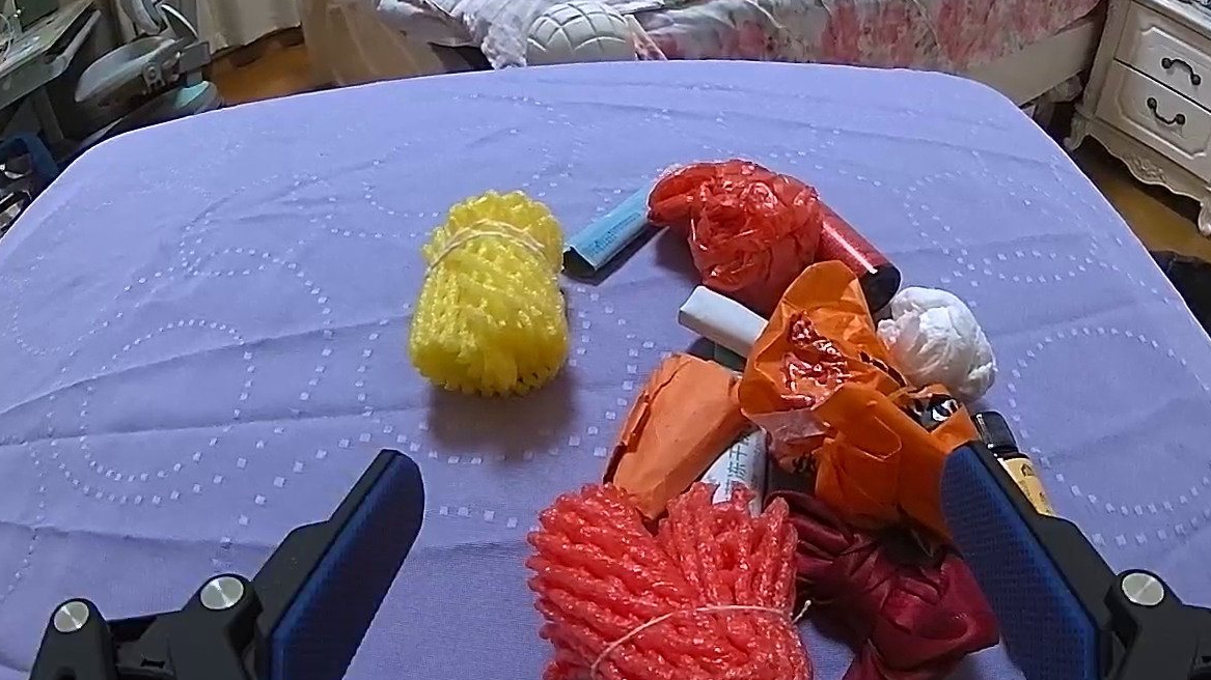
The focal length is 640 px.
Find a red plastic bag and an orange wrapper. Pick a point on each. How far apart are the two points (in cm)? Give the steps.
Red plastic bag: pixel (754, 221), depth: about 21.8 cm
Orange wrapper: pixel (685, 417), depth: about 17.9 cm
Difference in the image plane: about 6.4 cm
Depth difference = 21.8 - 17.9 = 3.9 cm
Straight-line distance = sqrt(difference in the image plane^2 + depth difference^2) = sqrt(6.4^2 + 3.9^2) = 7.5 cm
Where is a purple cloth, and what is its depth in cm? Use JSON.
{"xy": [172, 370], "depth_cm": 20.1}
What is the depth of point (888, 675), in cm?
12.4
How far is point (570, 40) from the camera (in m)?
0.453
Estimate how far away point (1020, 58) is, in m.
1.116
